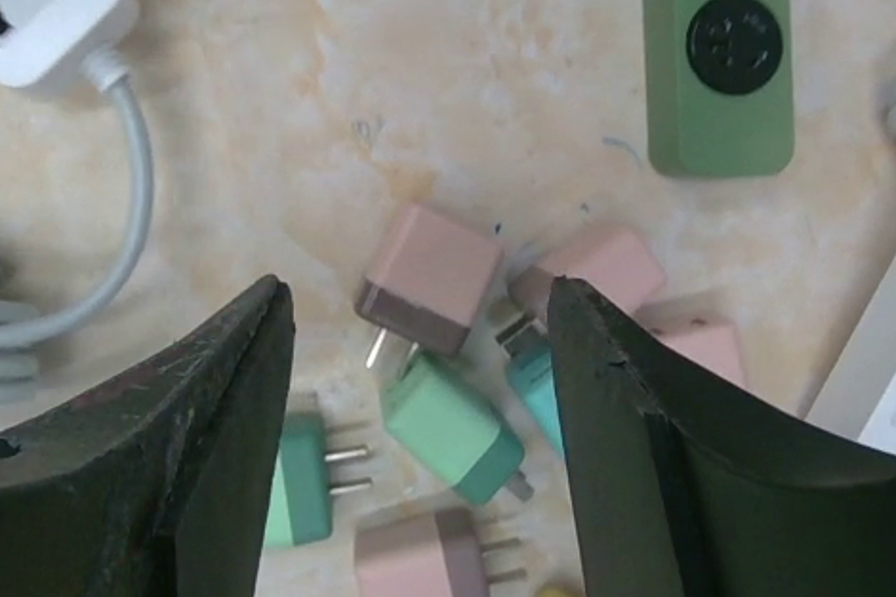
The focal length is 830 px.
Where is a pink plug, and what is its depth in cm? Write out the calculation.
Location: (431, 279)
Endpoints: (403, 336), (455, 222)
Apparent size = sqrt((455 - 403)**2 + (336 - 222)**2) = 125 px
Actual size ~ 4.4 cm
Distance from the camera = focal length * actual size / apparent size = 830 * 4.4 / 125 = 29.2 cm
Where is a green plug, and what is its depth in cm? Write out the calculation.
Location: (450, 424)
Endpoints: (431, 472), (490, 407)
Apparent size = sqrt((490 - 431)**2 + (472 - 407)**2) = 88 px
Actual size ~ 2.9 cm
Distance from the camera = focal length * actual size / apparent size = 830 * 2.9 / 88 = 27.4 cm
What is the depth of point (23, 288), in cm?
29.3
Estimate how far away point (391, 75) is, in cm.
30.9
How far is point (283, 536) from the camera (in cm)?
28.5
